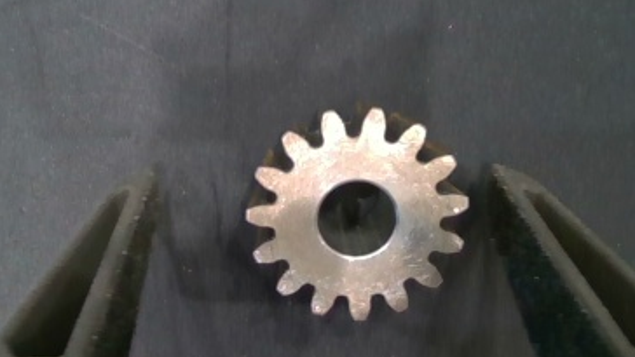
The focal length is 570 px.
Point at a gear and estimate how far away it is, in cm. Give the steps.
Position in the image: (360, 159)
Endpoints: (345, 297), (369, 112)
Size in pixels = sqrt((369 - 345)^2 + (297 - 112)^2) = 187 px
Real size: about 3.8 cm
Depth = focal length * real size / size in pixels = 570 * 3.8 / 187 = 11.6 cm
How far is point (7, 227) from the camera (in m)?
0.138
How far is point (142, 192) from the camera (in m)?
0.115
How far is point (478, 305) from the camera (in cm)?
13.6
